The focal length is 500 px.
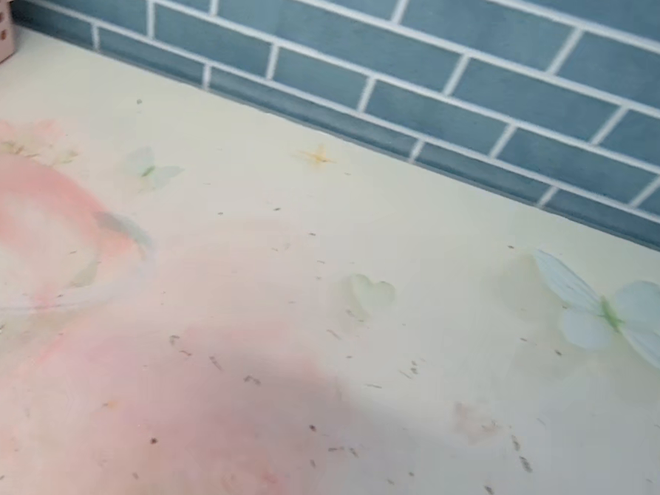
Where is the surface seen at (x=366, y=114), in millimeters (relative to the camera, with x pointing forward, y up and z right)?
(500, 116, 29)

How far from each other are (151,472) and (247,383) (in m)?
0.077

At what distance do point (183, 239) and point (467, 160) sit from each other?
0.944 feet

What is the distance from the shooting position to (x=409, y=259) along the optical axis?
0.414 meters

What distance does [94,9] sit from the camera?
1.546 ft

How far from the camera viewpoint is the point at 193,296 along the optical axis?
0.333 m

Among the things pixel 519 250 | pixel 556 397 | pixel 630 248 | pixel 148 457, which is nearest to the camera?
pixel 148 457

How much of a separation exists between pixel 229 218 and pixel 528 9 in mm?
263

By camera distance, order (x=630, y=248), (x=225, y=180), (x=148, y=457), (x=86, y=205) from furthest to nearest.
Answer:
(x=630, y=248), (x=225, y=180), (x=86, y=205), (x=148, y=457)

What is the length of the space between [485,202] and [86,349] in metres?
0.355

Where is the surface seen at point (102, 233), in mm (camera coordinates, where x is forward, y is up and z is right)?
(341, 10, -166)

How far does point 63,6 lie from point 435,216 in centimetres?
41.1

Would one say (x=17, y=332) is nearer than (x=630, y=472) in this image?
Yes

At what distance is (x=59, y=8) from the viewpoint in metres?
0.477

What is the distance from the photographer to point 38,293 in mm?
296

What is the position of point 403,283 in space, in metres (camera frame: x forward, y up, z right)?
(0.398, -0.026, 0.051)

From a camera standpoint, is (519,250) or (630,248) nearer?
(519,250)

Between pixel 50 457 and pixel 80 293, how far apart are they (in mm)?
102

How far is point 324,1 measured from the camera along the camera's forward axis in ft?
1.426

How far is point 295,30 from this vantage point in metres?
0.456

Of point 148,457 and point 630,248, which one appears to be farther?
point 630,248

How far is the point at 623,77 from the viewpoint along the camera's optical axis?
442 millimetres

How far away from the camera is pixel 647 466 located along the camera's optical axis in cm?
36.5
